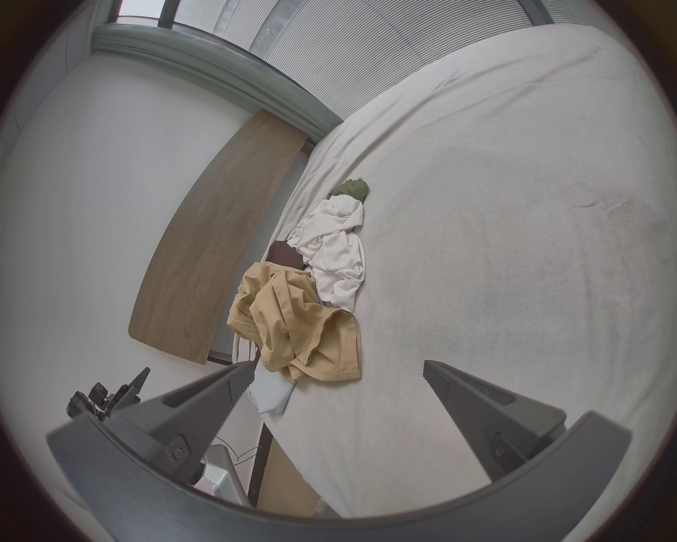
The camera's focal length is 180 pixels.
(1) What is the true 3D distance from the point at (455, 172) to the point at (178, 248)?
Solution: ~99.4cm
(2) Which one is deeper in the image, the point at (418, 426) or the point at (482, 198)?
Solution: That would be the point at (482, 198).
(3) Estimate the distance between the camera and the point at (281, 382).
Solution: 33.9cm from the camera.
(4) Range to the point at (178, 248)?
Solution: Estimated at 65.4cm.
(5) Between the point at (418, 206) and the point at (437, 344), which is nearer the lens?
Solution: The point at (437, 344) is the nearer one.
